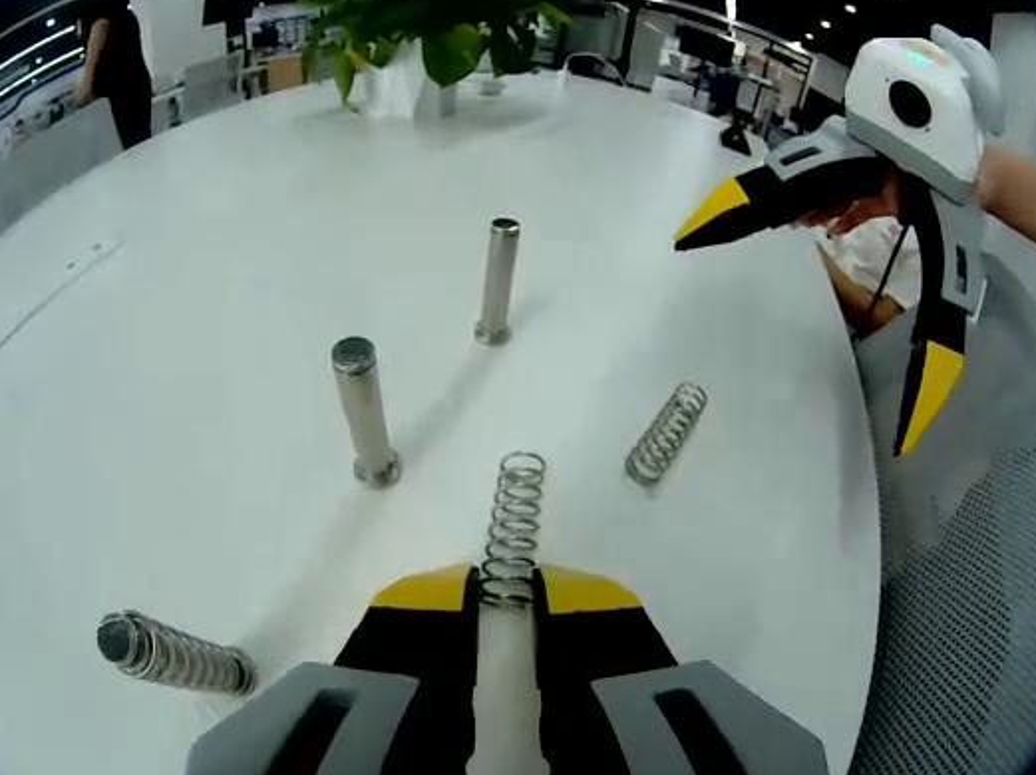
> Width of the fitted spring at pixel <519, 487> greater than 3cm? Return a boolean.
false
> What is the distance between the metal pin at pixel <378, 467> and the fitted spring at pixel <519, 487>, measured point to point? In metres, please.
I'd say 0.051m.
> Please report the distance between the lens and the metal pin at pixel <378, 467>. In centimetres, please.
14.0cm.
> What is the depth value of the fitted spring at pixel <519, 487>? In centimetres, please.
I'd estimate 14.9cm.
